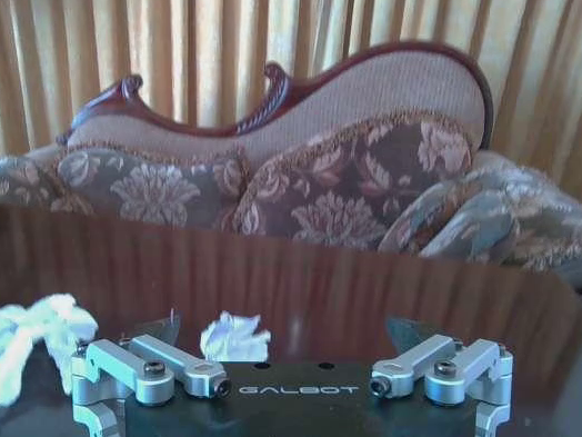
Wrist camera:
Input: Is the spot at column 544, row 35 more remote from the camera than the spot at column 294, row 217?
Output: yes
